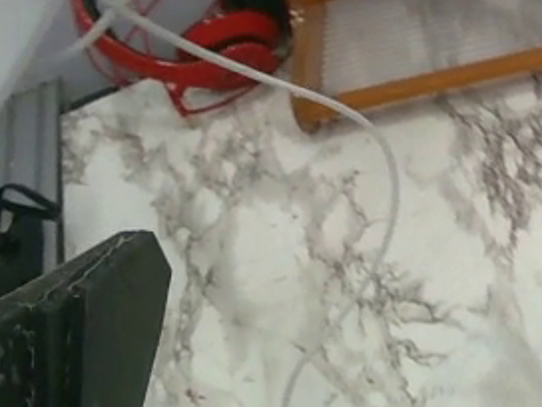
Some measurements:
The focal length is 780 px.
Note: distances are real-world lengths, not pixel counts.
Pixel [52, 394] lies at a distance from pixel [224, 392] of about 37 centimetres.
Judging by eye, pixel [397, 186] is 53 centimetres from the camera.
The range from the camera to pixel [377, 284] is 48 centimetres.
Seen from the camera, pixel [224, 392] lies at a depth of 47 centimetres.
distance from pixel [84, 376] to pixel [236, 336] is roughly 38 centimetres
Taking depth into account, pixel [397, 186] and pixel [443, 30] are 17 centimetres apart.
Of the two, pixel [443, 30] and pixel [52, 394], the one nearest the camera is pixel [52, 394].
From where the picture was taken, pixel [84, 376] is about 12 centimetres away.
